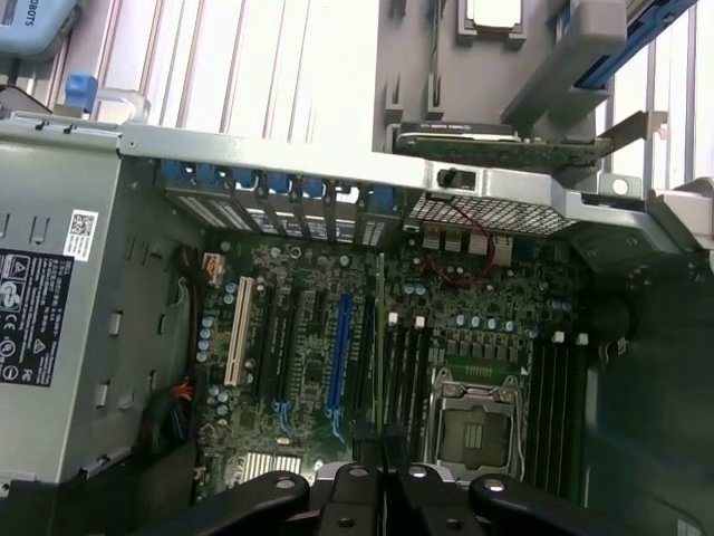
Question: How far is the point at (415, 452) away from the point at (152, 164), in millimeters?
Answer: About 283 mm apart.

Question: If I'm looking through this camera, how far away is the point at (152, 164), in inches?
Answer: The camera is 10.1 in from the point at (152, 164).

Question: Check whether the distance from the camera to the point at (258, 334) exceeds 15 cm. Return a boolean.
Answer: true

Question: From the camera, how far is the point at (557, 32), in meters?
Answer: 0.401 m, roughly.

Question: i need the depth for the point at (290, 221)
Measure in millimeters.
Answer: 313 mm.

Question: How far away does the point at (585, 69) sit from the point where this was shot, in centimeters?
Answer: 30.4 cm from the camera.

